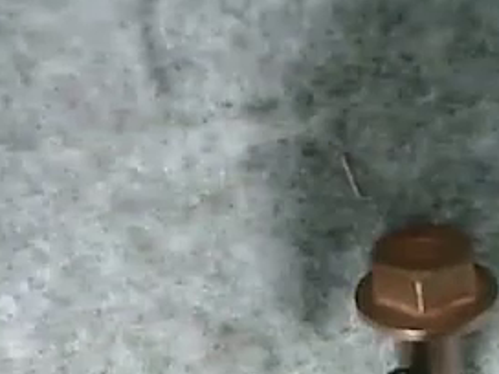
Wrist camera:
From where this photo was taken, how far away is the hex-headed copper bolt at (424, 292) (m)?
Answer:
The camera is 0.118 metres from the hex-headed copper bolt at (424, 292).
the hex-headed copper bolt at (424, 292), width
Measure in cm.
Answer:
About 1.8 centimetres across.
